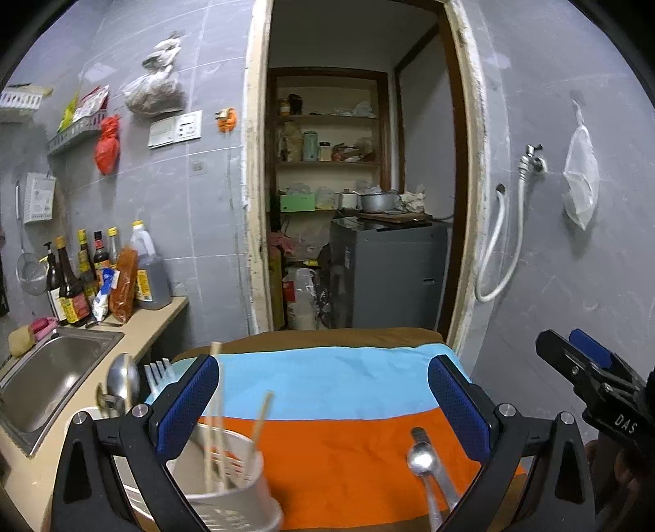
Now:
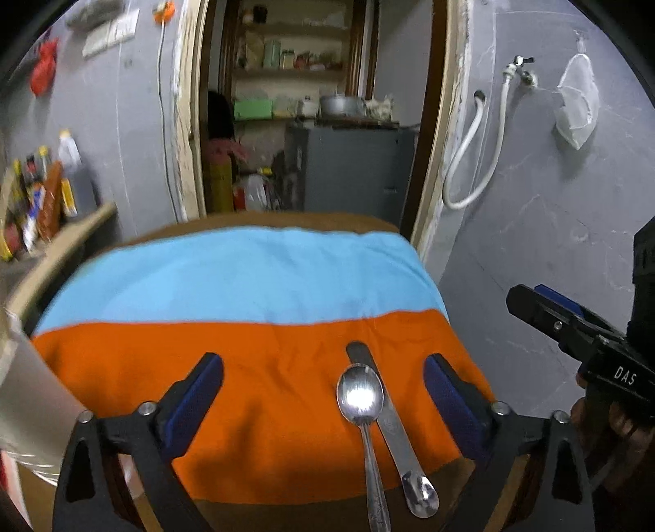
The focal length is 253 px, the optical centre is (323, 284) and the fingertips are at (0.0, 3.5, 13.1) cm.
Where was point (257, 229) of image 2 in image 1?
[339, 347]
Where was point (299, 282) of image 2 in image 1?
[377, 389]
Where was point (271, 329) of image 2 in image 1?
[362, 423]
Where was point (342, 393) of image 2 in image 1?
[411, 459]
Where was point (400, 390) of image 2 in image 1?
[447, 456]
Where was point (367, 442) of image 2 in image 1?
[428, 485]
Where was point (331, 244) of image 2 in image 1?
[395, 358]
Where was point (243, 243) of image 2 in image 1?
[330, 358]
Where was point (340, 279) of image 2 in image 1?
[404, 386]
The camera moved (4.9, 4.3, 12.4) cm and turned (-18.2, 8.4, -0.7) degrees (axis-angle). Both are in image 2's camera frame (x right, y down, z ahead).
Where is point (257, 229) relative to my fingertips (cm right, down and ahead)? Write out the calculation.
Match in image 1: (339, 347)
Lens distortion: too large to triangulate
Depth ≈ 32.2 cm
Right of the camera ≈ -8.8 cm
Down from the camera ≈ -7.3 cm
From the fingertips = (right, down, depth) − fingertips = (-8.8, -7.3, 32.2) − (0.0, 3.5, 13.1) = (-8.8, -10.8, 19.1) cm
Is that point where the fingertips would close? no
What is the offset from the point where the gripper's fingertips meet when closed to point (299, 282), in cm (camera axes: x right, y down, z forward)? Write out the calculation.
Match in image 1: (377, 389)
Lens distortion: too large to triangulate
Depth ≈ 26.5 cm
Right of the camera = (x − centre x) × depth / focal length = (299 − 323) × 26.5 / 253 = -2.5 cm
Down from the camera = (y − centre y) × depth / focal length = (282 − 284) × 26.5 / 253 = -0.2 cm
From the fingertips = (right, down, depth) − fingertips = (-2.5, -0.2, 26.5) − (0.0, 3.5, 13.1) = (-2.5, -3.7, 13.4) cm
Is that point where the fingertips would close? no
